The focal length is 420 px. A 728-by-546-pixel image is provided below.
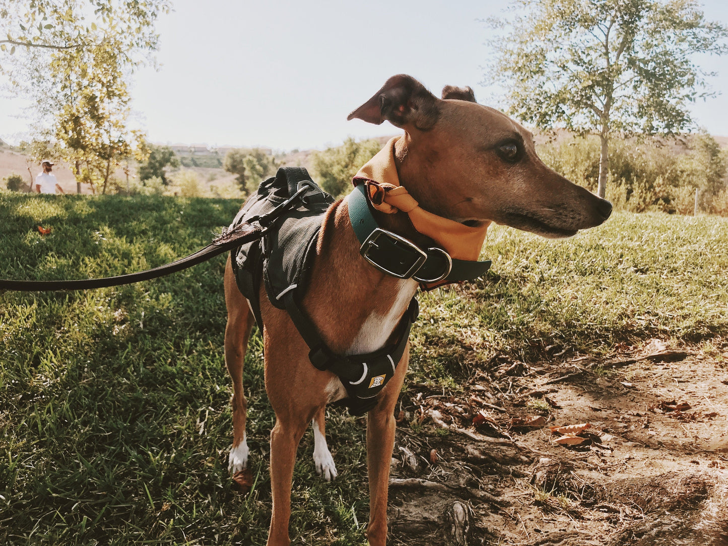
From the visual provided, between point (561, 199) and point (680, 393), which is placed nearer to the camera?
point (561, 199)

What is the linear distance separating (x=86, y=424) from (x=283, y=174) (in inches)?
87.0

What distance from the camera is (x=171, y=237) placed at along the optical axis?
6871 mm

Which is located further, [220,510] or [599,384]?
[599,384]

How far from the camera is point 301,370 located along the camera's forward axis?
1.81m

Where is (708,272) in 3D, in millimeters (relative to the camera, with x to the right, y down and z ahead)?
(4530, -10, 5527)

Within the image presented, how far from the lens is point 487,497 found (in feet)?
8.62

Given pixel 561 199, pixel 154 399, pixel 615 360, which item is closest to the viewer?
pixel 561 199

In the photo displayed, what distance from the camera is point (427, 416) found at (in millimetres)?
3369

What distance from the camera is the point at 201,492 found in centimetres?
257

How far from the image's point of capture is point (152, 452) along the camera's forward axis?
2.76 metres

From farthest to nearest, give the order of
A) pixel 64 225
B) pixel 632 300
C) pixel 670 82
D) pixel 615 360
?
pixel 670 82, pixel 64 225, pixel 632 300, pixel 615 360

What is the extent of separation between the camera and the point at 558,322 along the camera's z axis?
4.41 metres

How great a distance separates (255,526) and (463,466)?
4.59ft

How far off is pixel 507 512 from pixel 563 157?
2507 centimetres

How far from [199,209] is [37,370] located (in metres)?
6.93

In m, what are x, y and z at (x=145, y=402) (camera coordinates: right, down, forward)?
(-1.65, 0.98, 3.17)

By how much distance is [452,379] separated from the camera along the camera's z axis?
376 centimetres

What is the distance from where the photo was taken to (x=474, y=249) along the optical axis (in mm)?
1591

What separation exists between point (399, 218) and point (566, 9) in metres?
23.1

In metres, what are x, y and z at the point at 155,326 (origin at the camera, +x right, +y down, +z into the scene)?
(-2.05, 0.52, 4.12)

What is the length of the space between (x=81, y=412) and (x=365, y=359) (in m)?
2.46

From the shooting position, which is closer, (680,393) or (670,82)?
(680,393)
